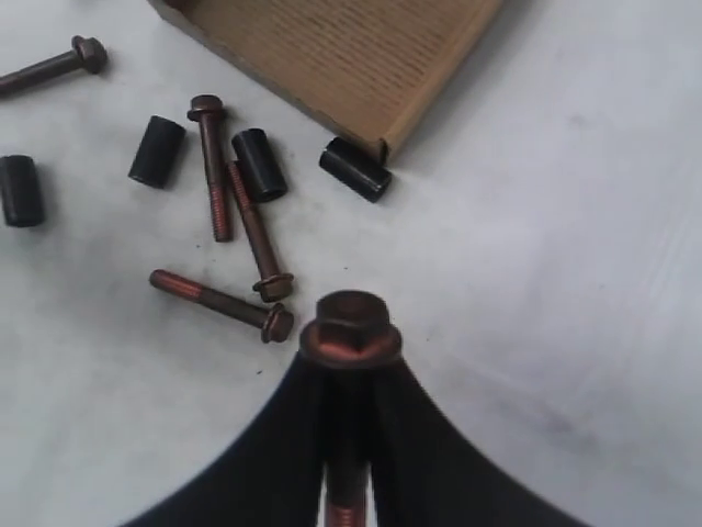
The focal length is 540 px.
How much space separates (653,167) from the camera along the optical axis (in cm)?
26.8

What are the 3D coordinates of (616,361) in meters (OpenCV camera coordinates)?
(0.125, 0.058, 0.255)

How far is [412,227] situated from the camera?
0.888 feet

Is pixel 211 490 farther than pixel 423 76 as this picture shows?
No

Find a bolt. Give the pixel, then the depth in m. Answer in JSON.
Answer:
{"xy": [348, 326], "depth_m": 0.102}

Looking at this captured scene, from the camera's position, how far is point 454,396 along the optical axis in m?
0.257

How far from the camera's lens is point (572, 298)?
261mm

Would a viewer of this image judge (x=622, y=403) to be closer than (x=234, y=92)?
Yes

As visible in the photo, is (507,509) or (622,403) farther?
(622,403)

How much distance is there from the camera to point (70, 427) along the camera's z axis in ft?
0.875

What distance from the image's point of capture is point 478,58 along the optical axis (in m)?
0.284

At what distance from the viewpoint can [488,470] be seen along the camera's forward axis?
2.89 inches

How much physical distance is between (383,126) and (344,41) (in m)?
0.051

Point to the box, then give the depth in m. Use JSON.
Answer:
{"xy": [330, 55], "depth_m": 0.284}

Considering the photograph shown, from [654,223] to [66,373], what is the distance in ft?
0.981

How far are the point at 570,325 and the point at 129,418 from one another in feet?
0.718

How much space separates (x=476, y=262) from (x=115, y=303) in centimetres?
18.3

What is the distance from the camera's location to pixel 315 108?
24.6cm

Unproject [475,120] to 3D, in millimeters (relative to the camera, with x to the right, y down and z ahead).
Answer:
(64, -61, 278)
